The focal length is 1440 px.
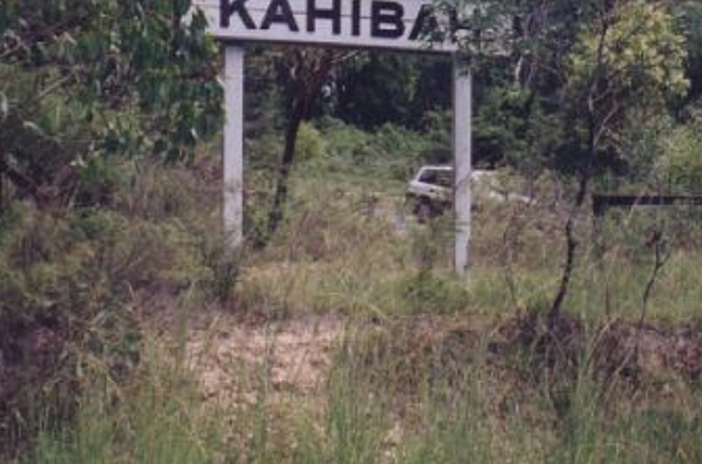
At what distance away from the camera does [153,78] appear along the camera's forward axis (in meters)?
8.37

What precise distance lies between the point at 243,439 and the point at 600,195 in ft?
16.7

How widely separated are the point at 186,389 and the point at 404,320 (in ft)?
7.51

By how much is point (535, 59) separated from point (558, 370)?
257cm

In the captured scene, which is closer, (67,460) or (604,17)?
(67,460)

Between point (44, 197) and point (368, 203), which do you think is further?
point (368, 203)

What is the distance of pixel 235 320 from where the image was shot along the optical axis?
1016cm

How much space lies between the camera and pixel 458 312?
10833mm

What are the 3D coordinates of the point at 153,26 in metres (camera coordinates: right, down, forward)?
(-1.13, -1.18, 8.32)

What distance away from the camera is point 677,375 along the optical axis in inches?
410

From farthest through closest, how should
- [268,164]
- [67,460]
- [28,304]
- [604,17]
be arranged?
[268,164], [604,17], [28,304], [67,460]

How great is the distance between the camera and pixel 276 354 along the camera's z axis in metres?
9.47

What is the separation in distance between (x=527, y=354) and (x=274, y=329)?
185 centimetres

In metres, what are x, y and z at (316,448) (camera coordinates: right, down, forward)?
(-0.19, 1.18, 7.84)

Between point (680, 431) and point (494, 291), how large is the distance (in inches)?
91.5

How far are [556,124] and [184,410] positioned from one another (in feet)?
17.9

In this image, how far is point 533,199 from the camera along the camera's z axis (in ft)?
38.6

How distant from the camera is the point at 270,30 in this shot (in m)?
12.3

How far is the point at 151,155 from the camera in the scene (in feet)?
31.4

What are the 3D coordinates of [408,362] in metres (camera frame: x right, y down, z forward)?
(0.37, 0.85, 9.31)

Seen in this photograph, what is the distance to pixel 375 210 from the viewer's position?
462 inches

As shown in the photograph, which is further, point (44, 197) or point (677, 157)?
point (677, 157)

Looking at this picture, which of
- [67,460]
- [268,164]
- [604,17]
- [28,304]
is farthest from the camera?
[268,164]
